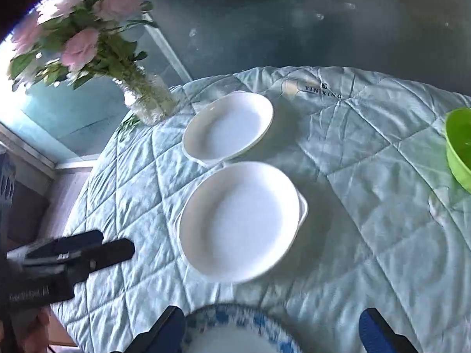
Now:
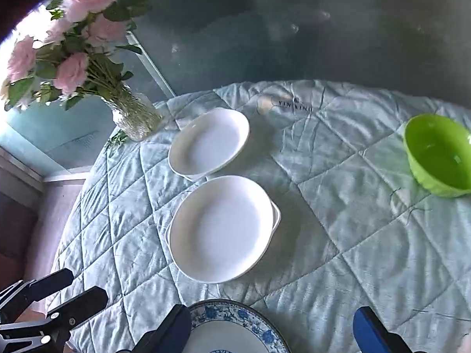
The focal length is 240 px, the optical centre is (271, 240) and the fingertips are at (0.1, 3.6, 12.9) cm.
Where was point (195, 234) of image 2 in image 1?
[208, 226]
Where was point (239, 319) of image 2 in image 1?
[254, 326]
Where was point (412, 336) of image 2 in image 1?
[446, 351]
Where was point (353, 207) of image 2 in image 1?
[389, 204]
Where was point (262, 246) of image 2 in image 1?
[286, 243]
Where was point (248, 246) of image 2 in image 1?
[269, 242]
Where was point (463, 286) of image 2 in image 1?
out of view
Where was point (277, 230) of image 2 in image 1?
[303, 225]
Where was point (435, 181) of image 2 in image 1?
out of view
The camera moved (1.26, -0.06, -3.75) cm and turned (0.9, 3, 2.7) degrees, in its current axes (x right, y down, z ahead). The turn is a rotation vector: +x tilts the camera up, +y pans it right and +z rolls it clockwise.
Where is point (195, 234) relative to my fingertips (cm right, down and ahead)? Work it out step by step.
Match in image 1: (208, 226)
Lens distortion: small
Corrected for the turn = (208, 226) rotated by (-0.9, -3, -2.7) degrees = (194, 233)
Parallax in x = 194 - 195 = -1 px, too small to triangulate
Depth ~ 32.4 cm
Right of the camera ~ -10.7 cm
Down from the camera ~ -0.9 cm
Offset = (right, down, depth) - fingertips = (-10.7, -0.9, 32.4) - (0.1, 3.6, 12.9) = (-10.8, -4.5, 19.5) cm
Would the fingertips close on that exact spot? no
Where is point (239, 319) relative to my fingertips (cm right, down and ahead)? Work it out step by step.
Match in image 1: (254, 326)
Lens distortion: small
Corrected for the turn = (254, 326) rotated by (-0.9, -3, -2.7) degrees = (245, 332)
Parallax in y = 332 - 319 = 13 px
Pixels from centre = 332 - 240 = 92 px
Depth = (focal length * move down - pixels from centre * move ahead) / parallax = (240 * (-0.06) - 92 * (-3.75)) / 13 = (-14.4 - (-345)) / 13 = 330.6 / 13 = 25.4 cm
Right of the camera ~ -3.6 cm
Down from the camera ~ 8.8 cm
Offset = (right, down, depth) - fingertips = (-3.6, 8.8, 25.4) - (0.1, 3.6, 12.9) = (-3.7, 5.2, 12.5) cm
Would the fingertips close on that exact spot? no
